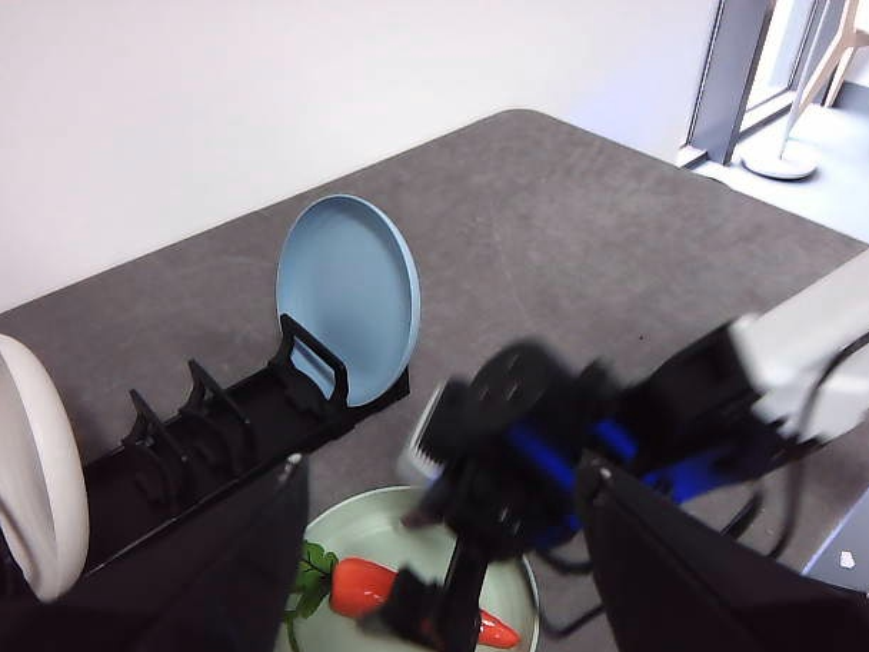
Horizontal direction the green plate at (362, 528) must be moved in the image to align with the gripper: right.
Side of the gripper the carrot at (358, 585) is on (as seen in the image): left
